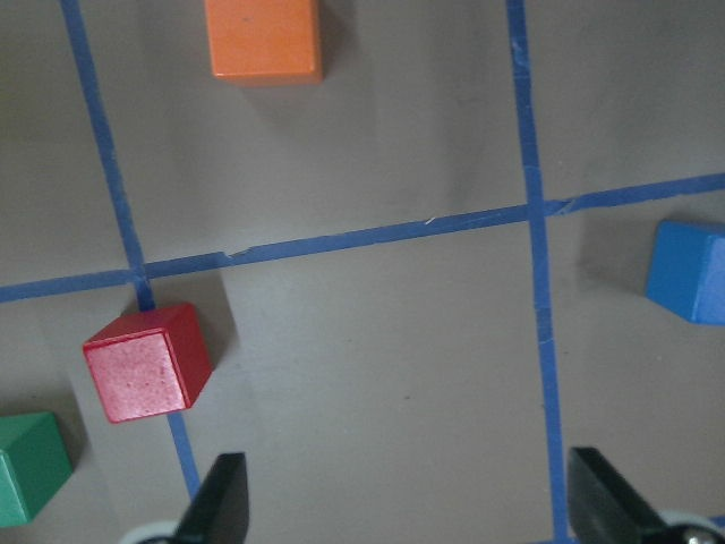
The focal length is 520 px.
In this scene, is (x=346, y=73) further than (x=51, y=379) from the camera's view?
No

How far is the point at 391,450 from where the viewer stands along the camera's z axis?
1.155ft

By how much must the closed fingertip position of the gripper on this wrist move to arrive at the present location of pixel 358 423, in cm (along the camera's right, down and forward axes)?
(-1.8, 4.2, 18.7)

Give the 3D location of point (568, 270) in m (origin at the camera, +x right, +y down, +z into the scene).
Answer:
(0.123, 0.001, 0.323)

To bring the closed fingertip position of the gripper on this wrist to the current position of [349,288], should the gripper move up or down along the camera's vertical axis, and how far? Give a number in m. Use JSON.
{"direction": "up", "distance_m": 0.048}

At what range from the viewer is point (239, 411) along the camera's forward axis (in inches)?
13.58

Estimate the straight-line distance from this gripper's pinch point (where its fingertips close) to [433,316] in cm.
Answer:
17.5

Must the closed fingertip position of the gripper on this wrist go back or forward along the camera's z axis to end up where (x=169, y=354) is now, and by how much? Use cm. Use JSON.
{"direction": "forward", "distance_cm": 12.4}

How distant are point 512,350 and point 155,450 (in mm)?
246

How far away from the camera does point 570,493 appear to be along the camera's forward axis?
0.473 feet

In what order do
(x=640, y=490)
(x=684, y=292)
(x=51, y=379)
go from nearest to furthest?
(x=684, y=292)
(x=51, y=379)
(x=640, y=490)

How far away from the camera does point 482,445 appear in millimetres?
352

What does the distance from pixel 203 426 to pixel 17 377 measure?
124 millimetres

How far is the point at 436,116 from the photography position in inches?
11.85

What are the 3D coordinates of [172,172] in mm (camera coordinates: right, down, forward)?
(-115, -56, 308)

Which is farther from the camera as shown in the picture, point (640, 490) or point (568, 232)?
point (640, 490)

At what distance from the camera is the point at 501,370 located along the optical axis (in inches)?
13.33

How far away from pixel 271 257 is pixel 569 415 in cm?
22.0

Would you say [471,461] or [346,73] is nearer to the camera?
[346,73]

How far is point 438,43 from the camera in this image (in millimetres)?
292

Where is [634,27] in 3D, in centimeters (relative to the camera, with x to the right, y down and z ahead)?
(14.8, -13.4, 29.1)

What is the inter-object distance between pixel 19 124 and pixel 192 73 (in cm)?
10.6

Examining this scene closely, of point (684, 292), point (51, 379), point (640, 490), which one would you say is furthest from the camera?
point (640, 490)

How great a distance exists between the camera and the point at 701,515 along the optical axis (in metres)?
0.366

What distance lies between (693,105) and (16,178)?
39.8 cm

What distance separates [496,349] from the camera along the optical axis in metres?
0.335

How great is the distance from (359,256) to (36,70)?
0.211 meters
